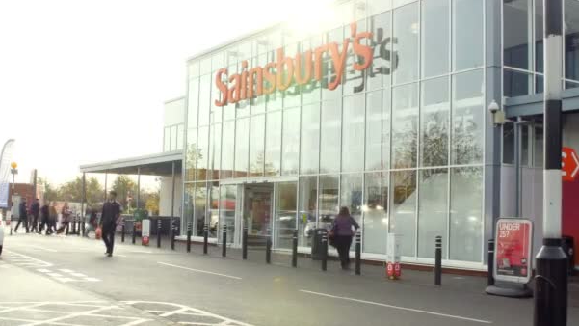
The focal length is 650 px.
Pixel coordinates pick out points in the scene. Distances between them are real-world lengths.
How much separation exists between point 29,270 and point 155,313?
20.8 ft

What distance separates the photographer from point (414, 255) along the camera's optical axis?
19415 mm

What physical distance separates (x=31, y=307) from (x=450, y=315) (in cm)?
610

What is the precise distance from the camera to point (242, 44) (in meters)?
28.9

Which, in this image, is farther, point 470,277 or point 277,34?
point 277,34

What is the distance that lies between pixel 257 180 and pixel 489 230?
38.6 ft

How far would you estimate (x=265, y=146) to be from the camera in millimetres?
26967

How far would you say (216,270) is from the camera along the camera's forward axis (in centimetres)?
1596

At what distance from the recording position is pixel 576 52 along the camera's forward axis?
66.5 feet

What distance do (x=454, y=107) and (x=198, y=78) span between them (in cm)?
1680

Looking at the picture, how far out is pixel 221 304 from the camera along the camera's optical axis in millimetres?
10037

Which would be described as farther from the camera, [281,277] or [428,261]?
[428,261]

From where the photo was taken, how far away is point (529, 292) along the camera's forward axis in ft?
42.4

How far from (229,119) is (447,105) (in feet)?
42.3

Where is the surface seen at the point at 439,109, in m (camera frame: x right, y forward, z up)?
(4.43, 19.26, 1.58)

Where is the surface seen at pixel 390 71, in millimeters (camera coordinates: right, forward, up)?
(3260, 21039, 2934)

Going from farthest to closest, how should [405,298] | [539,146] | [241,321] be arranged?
[539,146], [405,298], [241,321]

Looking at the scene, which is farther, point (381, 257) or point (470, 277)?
point (381, 257)

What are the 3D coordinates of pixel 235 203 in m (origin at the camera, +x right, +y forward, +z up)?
(-2.37, 28.64, -1.75)

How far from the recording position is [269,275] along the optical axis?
15.5 metres

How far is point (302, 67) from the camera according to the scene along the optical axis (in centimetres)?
2484

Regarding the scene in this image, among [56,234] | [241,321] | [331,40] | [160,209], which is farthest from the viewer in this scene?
[160,209]

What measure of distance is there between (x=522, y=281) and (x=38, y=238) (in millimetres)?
22396
